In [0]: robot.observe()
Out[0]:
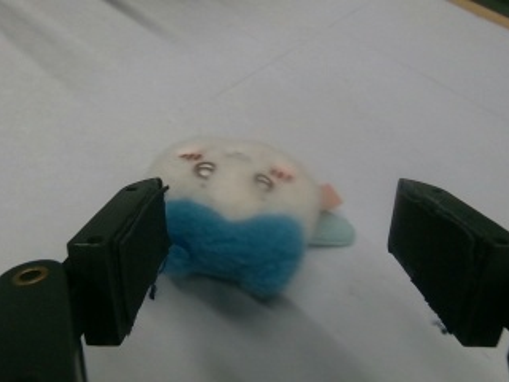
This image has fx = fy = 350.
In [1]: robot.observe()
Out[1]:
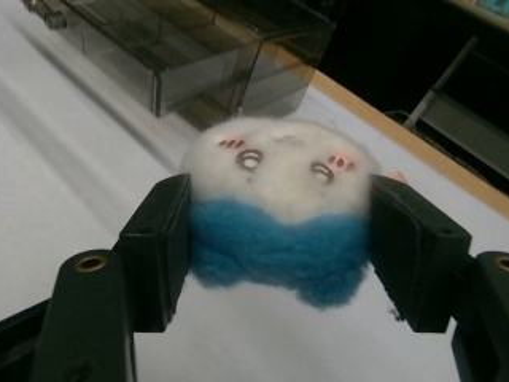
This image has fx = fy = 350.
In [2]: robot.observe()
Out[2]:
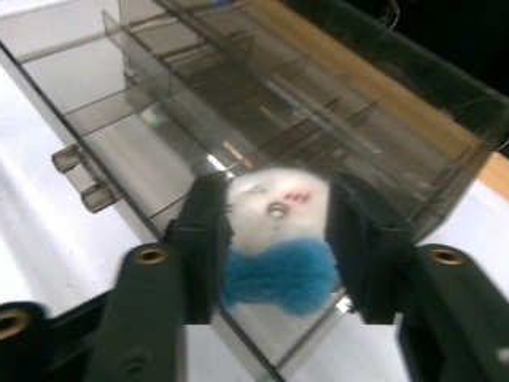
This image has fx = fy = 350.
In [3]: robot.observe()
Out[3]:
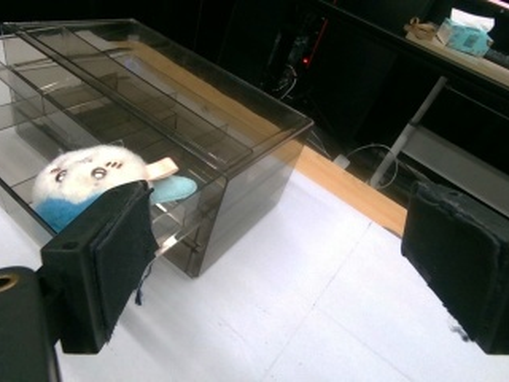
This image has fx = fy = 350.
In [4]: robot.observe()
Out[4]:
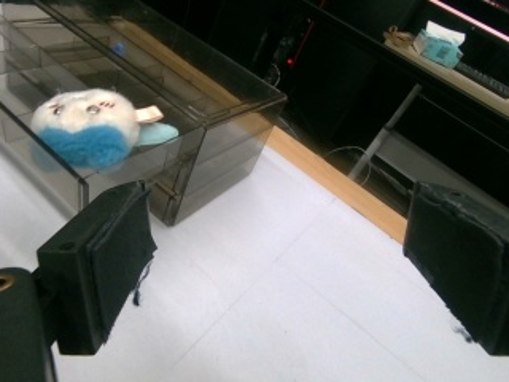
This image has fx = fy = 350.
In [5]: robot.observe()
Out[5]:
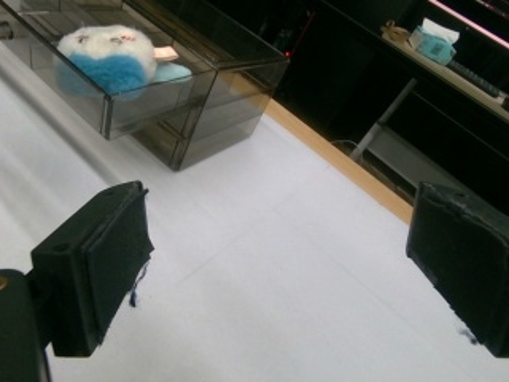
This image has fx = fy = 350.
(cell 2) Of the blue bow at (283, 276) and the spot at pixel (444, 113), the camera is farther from the spot at pixel (444, 113).
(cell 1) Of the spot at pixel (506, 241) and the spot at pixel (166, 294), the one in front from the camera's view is the spot at pixel (166, 294).
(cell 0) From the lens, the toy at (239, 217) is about 11.2 cm away.
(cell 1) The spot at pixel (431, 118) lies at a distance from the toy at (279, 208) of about 172.6 cm.
